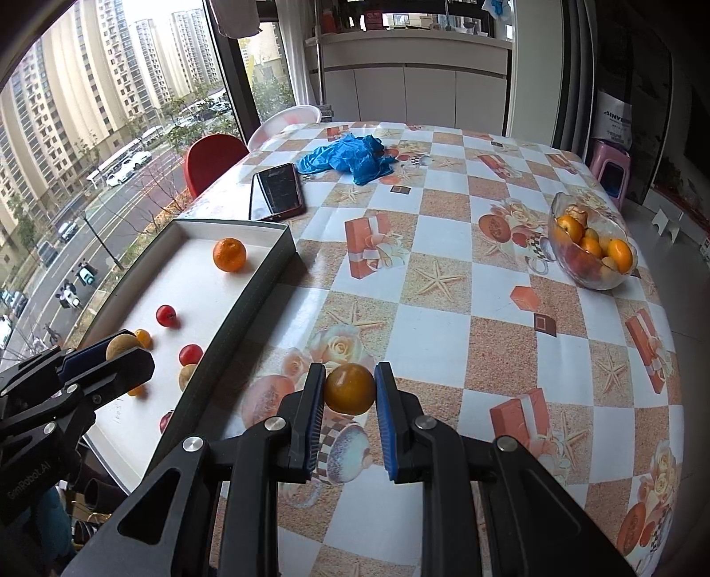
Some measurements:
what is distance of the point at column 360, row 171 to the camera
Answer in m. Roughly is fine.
0.36 metres

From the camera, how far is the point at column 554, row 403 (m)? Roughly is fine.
0.16 metres

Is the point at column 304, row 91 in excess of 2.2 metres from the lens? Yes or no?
No

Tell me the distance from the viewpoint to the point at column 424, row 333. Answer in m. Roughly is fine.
0.21 metres

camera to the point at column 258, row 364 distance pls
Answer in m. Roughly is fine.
0.21 metres

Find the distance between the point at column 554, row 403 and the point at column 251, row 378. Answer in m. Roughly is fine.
0.25 metres

